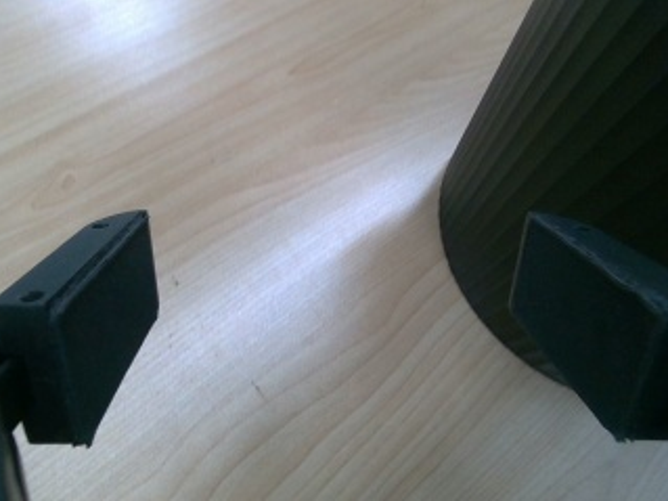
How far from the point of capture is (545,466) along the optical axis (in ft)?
0.74

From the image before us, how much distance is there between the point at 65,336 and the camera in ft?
0.22

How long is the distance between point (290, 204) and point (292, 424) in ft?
0.40

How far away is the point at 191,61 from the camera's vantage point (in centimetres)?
30.0

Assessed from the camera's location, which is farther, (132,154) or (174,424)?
(132,154)

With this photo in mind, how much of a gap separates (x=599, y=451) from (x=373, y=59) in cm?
27.1

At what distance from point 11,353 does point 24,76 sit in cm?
29.2

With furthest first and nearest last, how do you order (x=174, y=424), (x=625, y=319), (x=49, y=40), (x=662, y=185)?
(x=49, y=40) → (x=174, y=424) → (x=662, y=185) → (x=625, y=319)

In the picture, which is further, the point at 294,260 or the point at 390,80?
the point at 390,80

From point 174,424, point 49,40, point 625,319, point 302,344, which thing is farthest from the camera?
point 49,40

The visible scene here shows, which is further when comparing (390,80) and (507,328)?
(390,80)

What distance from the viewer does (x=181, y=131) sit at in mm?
278

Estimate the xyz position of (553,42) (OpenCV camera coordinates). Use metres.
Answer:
(0.074, -0.070, 0.157)

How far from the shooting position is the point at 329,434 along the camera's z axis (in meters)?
0.22

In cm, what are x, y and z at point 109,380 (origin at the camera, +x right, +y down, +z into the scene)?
(-4.1, 2.4, 8.1)

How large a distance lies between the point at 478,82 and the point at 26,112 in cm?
29.9

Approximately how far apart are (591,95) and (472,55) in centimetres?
21.4

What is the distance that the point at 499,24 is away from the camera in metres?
0.35

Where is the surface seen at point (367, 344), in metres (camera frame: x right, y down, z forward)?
(0.017, 0.049, 0.240)

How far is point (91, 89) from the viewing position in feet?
0.93

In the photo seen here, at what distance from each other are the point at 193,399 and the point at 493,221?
0.543 ft

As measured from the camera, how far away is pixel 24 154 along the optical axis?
25.8 centimetres

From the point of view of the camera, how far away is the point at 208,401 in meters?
0.22
